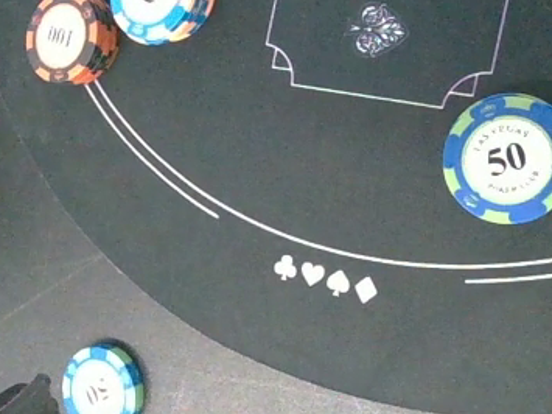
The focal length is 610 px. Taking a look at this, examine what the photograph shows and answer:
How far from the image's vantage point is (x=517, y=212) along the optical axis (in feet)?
0.614

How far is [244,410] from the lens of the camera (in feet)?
0.799

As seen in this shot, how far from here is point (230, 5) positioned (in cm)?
24.6

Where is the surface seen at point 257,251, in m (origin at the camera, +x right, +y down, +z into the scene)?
(-0.007, 0.017, 0.240)

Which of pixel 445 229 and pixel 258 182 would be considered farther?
pixel 258 182

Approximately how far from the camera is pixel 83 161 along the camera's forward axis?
0.277m

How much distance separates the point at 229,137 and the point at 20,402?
6.71 inches

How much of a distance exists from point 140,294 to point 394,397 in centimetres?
11.6

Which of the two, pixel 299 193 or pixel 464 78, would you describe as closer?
pixel 464 78

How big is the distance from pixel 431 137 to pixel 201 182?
9.4 cm

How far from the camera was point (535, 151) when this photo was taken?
7.28 inches

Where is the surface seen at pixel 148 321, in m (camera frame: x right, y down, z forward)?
(-0.055, 0.049, 0.263)

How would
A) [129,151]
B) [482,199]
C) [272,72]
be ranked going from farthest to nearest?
[129,151], [272,72], [482,199]

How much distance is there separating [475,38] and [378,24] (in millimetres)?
35

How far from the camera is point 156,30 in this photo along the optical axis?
0.236 meters

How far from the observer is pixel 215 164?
0.813 feet

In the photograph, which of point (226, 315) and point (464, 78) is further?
point (226, 315)

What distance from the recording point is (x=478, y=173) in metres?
0.192

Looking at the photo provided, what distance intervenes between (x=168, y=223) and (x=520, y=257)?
13.9cm

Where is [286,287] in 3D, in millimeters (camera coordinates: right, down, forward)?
(4, 31, 234)

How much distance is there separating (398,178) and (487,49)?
0.053 meters

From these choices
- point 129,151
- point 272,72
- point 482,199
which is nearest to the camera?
point 482,199

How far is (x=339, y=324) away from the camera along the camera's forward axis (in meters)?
0.225
